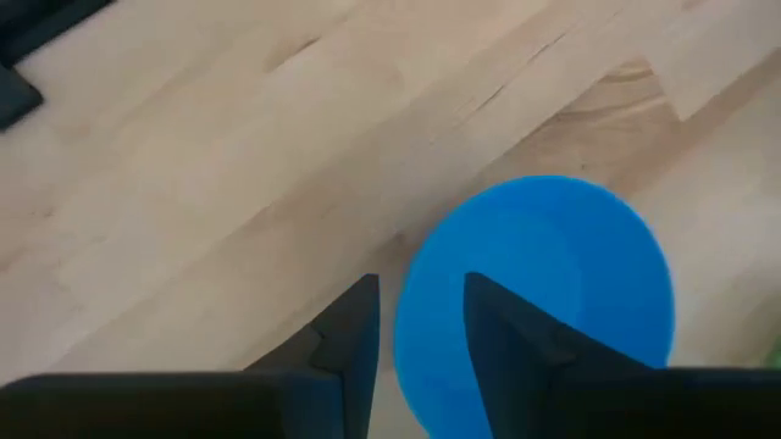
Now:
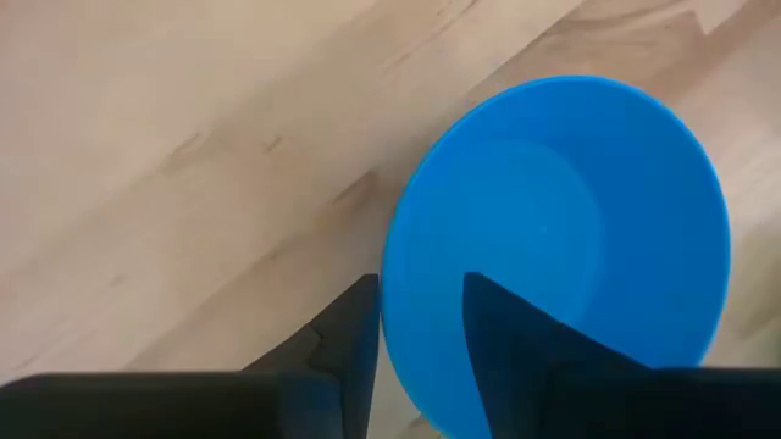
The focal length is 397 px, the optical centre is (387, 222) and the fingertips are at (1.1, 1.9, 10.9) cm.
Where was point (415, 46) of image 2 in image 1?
[438, 136]
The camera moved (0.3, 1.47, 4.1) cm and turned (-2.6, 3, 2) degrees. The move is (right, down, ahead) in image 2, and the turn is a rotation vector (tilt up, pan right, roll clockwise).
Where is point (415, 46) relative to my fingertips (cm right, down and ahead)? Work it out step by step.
Same point in image 1: (438, 136)
Lens distortion: small
Without the rotation = (438, 136) rotated by (2.6, -3, -2) degrees = (414, 116)
Parallax in y = 116 − 46 = 70 px
Pixels from centre = 116 − 222 = -106 px
Depth = (focal length × move down − pixels from centre × move ahead) / parallax = (397 × 1.47 − (-106) × 4.1) / 70 = (583.59 − (-434.6)) / 70 = 1018.19 / 70 = 14.5 cm
Right of the camera = (x − centre x) × depth / focal length = (415 − 387) × 14.5 / 397 = 1.0 cm
Down from the camera = (y − centre y) × depth / focal length = (46 − 222) × 14.5 / 397 = -6.4 cm
From the fingertips = (right, down, depth) − fingertips = (1.0, -6.4, 14.5) − (1.1, 1.9, 10.9) = (-0.1, -8.3, 3.6) cm
Between the fingers? no
